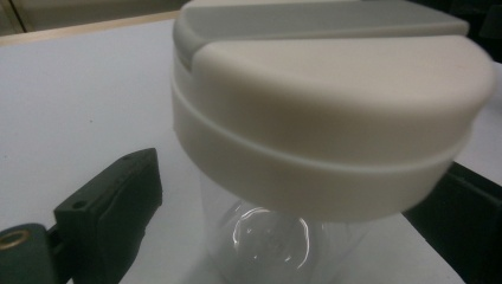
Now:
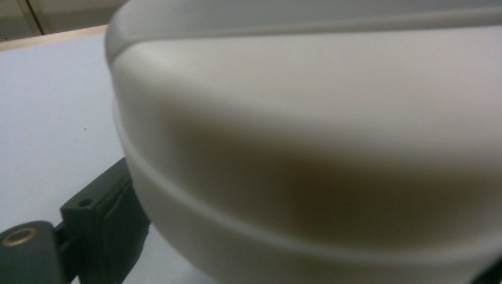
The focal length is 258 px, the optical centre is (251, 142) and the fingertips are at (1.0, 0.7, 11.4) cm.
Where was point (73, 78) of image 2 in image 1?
[75, 74]
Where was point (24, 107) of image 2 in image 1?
[28, 100]
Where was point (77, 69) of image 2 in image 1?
[78, 65]
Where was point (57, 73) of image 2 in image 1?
[58, 69]
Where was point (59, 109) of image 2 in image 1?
[64, 102]
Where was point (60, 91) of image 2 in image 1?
[63, 86]
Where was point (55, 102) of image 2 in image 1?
[58, 96]
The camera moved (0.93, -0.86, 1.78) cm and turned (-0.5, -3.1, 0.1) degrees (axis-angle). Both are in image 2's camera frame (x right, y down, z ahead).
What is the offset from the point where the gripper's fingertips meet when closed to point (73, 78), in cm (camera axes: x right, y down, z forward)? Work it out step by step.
In image 1: (75, 74)
Lens distortion: small
With the camera's turn undone = (75, 74) rotated by (0.5, 3.1, -0.1) degrees = (94, 74)
Parallax in x = 94 − 73 = 21 px
Pixels from centre = 94 − 251 = -157 px
Depth = (focal length × move right − pixels from centre × move ahead) ÷ parallax = (258 × 0.93 − (-157) × 1.78) ÷ 21 = (239.94 − (-279.46)) ÷ 21 = 519.4 ÷ 21 = 24.7 cm
Right of the camera ≈ -17.2 cm
Down from the camera ≈ -6.2 cm
Offset = (right, down, depth) − fingertips = (-17.2, -6.2, 24.7) − (1.0, 0.7, 11.4) = (-18.2, -6.9, 13.3) cm
Between the fingers? no
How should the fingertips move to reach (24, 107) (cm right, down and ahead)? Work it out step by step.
In image 1: (28, 100)
Lens distortion: small
With the camera's turn undone = (28, 100) rotated by (0.5, 3.1, -0.1) degrees = (51, 100)
Parallax in x = 51 − 24 = 27 px
Pixels from centre = 51 − 251 = -200 px
Depth = (focal length × move right − pixels from centre × move ahead) ÷ parallax = (258 × 0.93 − (-200) × 1.78) ÷ 27 = (239.94 − (-356)) ÷ 27 = 595.94 ÷ 27 = 22.1 cm
Right of the camera ≈ -19.7 cm
Down from the camera ≈ -3.1 cm
Offset = (right, down, depth) − fingertips = (-19.7, -3.1, 22.1) − (1.0, 0.7, 11.4) = (-20.7, -3.8, 10.7) cm
Between the fingers? no
